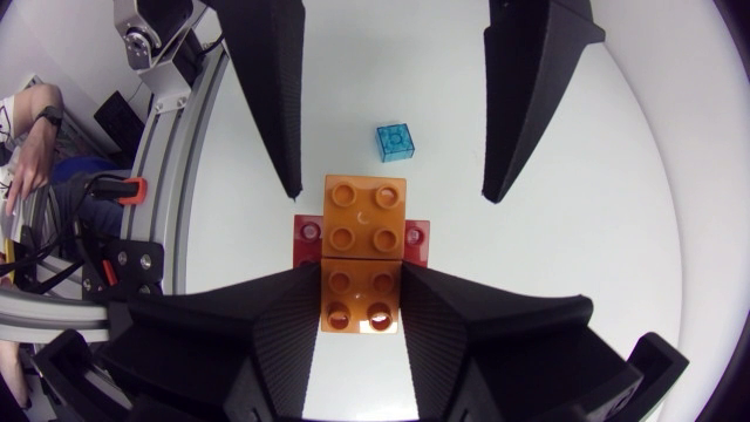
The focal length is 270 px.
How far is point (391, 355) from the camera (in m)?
0.211
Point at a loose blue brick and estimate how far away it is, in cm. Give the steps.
Location: (396, 140)
Edges: (378, 145), (412, 139)
Apparent size = √((412 − 378)² + (145 − 139)²) = 35 px
Real size ≈ 3.4 cm
Distance = focal length × real size ÷ apparent size = 270 × 3.4 ÷ 35 = 26.2 cm
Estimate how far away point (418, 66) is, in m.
0.316
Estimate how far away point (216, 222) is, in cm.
24.4
